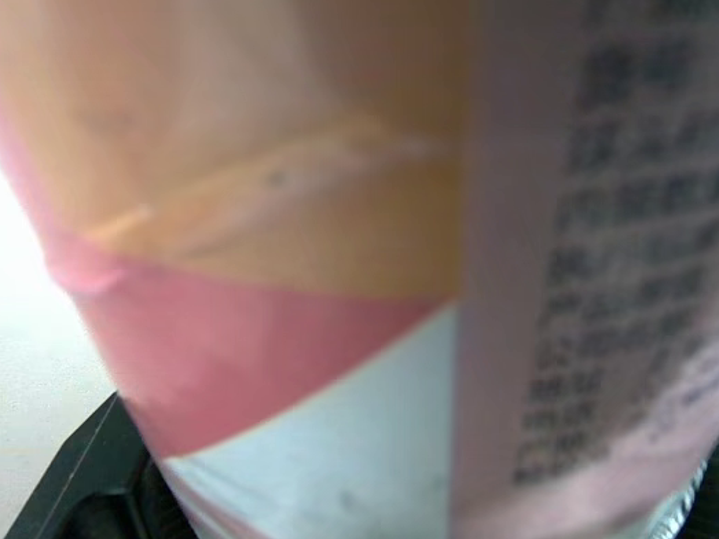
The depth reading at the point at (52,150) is 2 in.
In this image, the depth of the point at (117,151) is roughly 2 in.
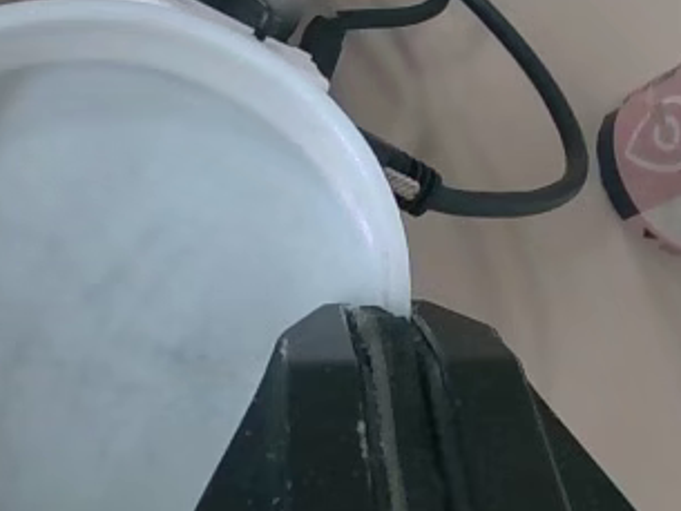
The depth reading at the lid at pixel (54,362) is 4 in.
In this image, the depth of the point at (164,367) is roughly 4 in.
